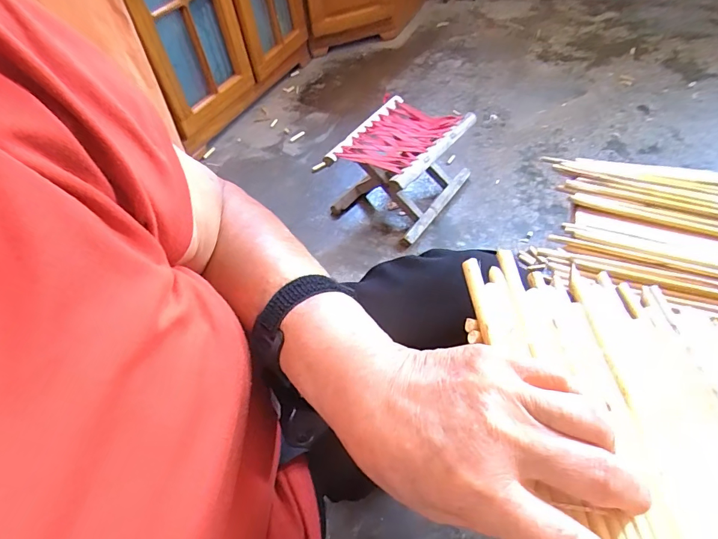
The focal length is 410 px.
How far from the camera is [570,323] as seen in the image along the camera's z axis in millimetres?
267

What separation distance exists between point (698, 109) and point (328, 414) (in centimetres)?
145.1

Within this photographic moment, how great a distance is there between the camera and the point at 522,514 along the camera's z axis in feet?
0.523

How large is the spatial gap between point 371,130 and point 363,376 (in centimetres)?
81.4

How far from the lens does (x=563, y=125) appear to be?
117.9cm

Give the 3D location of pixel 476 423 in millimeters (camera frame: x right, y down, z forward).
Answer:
(49, 65, 174)

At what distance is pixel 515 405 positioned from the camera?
0.178m

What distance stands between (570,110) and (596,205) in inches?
30.01

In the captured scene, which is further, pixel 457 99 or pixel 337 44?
pixel 337 44

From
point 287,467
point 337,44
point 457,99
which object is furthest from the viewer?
point 337,44

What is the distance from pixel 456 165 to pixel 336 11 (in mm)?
826

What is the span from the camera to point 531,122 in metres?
1.234

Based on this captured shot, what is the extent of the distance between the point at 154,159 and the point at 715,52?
184.8 cm

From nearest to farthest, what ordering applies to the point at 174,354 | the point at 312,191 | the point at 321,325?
the point at 174,354, the point at 321,325, the point at 312,191

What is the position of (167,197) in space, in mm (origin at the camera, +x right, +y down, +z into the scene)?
(-111, -42, 241)

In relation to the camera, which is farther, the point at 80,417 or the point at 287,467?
the point at 287,467

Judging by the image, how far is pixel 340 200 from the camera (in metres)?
1.056

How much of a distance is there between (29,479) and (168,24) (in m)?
1.186

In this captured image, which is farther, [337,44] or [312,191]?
[337,44]

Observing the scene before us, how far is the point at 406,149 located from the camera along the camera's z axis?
884 mm

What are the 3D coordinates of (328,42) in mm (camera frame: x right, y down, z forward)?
(-119, -874, 1595)

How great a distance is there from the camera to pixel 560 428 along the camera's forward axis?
0.576ft

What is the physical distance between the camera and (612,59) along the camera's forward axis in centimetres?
145.5
